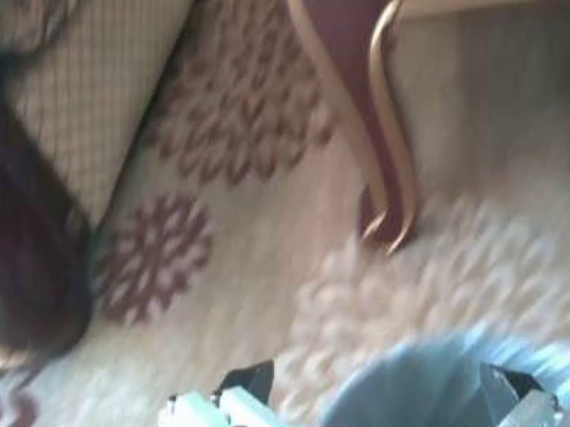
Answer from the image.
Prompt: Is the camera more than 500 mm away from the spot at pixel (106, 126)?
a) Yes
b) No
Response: a)

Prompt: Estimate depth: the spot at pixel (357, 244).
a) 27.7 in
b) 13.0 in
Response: a)

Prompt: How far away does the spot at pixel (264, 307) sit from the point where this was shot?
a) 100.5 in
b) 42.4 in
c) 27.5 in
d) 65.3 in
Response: c)

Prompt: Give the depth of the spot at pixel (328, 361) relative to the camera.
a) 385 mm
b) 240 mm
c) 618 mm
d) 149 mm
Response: c)

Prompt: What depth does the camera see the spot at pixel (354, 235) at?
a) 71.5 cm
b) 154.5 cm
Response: a)

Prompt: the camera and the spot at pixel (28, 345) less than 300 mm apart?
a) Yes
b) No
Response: b)

